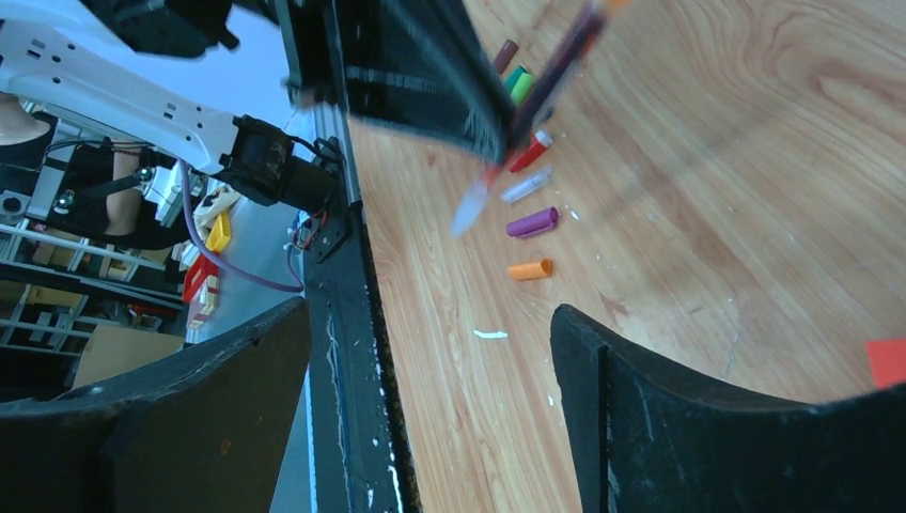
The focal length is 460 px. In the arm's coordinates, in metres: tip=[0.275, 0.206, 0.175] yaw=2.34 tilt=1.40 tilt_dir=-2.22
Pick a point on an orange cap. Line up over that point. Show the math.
Orange cap: at (536, 269)
Spot straight below the gripper: (640, 381)
Gap right in the picture ≈ -0.054 m
Gap up in the picture ≈ 0.083 m
Picture right, in the arm's axes = (cos(yaw), sin(yaw)) = (cos(2.34), sin(2.34)) = (-0.696, 0.718)
Picture up, in the arm's axes = (-sin(yaw), cos(yaw)) = (-0.718, -0.696)
Move = gap right * picture right + gap up * picture up = -0.054 * (-0.696, 0.718) + 0.083 * (-0.718, -0.696) = (-0.022, -0.097) m
Target = tip + move = (0.275, 0.206) + (-0.022, -0.097) = (0.253, 0.109) m
Length of the move = sqrt((-0.022)^2 + (-0.097)^2) = 0.099 m
Lined up before the move (within 0.02 m)? 0.099 >= 0.02, so no
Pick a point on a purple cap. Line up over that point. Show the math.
Purple cap: at (536, 223)
Spot straight below the gripper: (640, 381)
Gap right in the picture ≈ -0.050 m
Gap up in the picture ≈ 0.118 m
Picture right, in the arm's axes = (cos(yaw), sin(yaw)) = (cos(2.34), sin(2.34)) = (-0.696, 0.718)
Picture up, in the arm's axes = (-sin(yaw), cos(yaw)) = (-0.718, -0.696)
Move = gap right * picture right + gap up * picture up = -0.050 * (-0.696, 0.718) + 0.118 * (-0.718, -0.696) = (-0.050, -0.118) m
Target = tip + move = (0.275, 0.206) + (-0.050, -0.118) = (0.225, 0.088) m
Length of the move = sqrt((-0.050)^2 + (-0.118)^2) = 0.128 m
Lined up before the move (within 0.02 m)? 0.128 >= 0.02, so no
